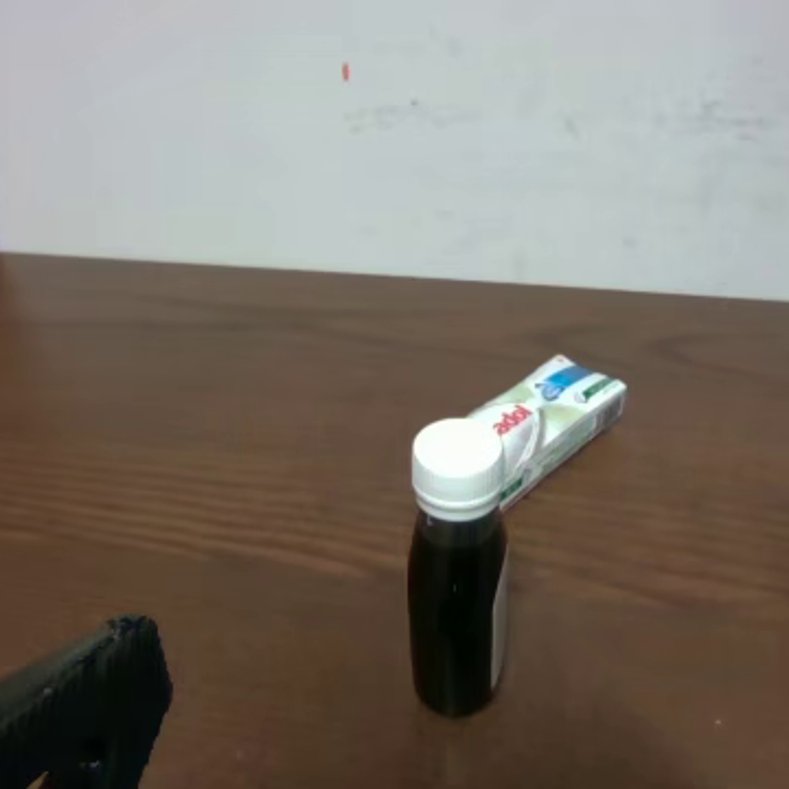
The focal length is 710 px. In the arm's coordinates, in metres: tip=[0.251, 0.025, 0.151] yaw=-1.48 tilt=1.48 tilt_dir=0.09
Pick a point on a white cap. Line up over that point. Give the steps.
White cap: at (454, 446)
Where the gripper would land: below the picture
Error right in the picture ≈ -0.009 m
Error up in the picture ≈ 0.125 m
Picture right, in the arm's axes = (cos(yaw), sin(yaw)) = (cos(-1.48), sin(-1.48)) = (0.091, -0.996)
Picture up, in the arm's axes = (-sin(yaw), cos(yaw)) = (0.996, 0.091)
Move = error right · picture right + error up · picture up = -0.009 · (0.091, -0.996) + 0.125 · (0.996, 0.091) = (0.124, 0.020) m
Goal = tip + move = (0.251, 0.025) + (0.124, 0.020) = (0.375, 0.045) m
Distance to move = √(0.124² + 0.020²) = 0.126 m
Lined up before the move (within 0.02 m)? 0.126 ≥ 0.02, so no
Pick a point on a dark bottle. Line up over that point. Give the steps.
Dark bottle: at (461, 535)
Where the gripper would land: below the picture
Error right in the picture ≈ -0.005 m
Error up in the picture ≈ 0.112 m
Picture right, in the arm's axes = (cos(yaw), sin(yaw)) = (cos(-1.48), sin(-1.48)) = (0.091, -0.996)
Picture up, in the arm's axes = (-sin(yaw), cos(yaw)) = (0.996, 0.091)
Move = error right · picture right + error up · picture up = -0.005 · (0.091, -0.996) + 0.112 · (0.996, 0.091) = (0.111, 0.015) m
Goal = tip + move = (0.251, 0.025) + (0.111, 0.015) = (0.362, 0.040) m
Distance to move = √(0.111² + 0.015²) = 0.112 m
Lined up before the move (within 0.02 m)? 0.112 ≥ 0.02, so no
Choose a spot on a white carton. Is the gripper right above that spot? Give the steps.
White carton: at (562, 406)
Where the gripper would land: below the picture
Error right in the picture ≈ 0.047 m
Error up in the picture ≈ 0.280 m
Picture right, in the arm's axes = (cos(yaw), sin(yaw)) = (cos(-1.48), sin(-1.48)) = (0.091, -0.996)
Picture up, in the arm's axes = (-sin(yaw), cos(yaw)) = (0.996, 0.091)
Move = error right · picture right + error up · picture up = 0.047 · (0.091, -0.996) + 0.280 · (0.996, 0.091) = (0.283, -0.021) m
Goal = tip + move = (0.251, 0.025) + (0.283, -0.021) = (0.534, 0.004) m
Distance to move = √(0.283² + (-0.021)²) = 0.284 m
Lined up (within 0.02 m)? 0.284 ≥ 0.02, so no
